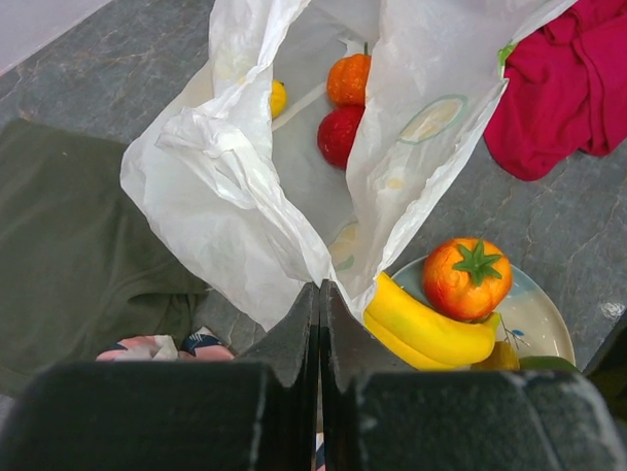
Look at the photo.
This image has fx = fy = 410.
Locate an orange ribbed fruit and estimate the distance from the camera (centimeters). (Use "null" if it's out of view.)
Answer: column 349, row 79, 42 centimeters
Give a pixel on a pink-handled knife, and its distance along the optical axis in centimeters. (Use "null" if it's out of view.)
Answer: null
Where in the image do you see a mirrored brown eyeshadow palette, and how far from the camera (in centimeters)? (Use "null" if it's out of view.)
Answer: null
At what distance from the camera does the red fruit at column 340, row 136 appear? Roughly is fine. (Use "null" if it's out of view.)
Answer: Roughly 41 centimeters from the viewpoint.
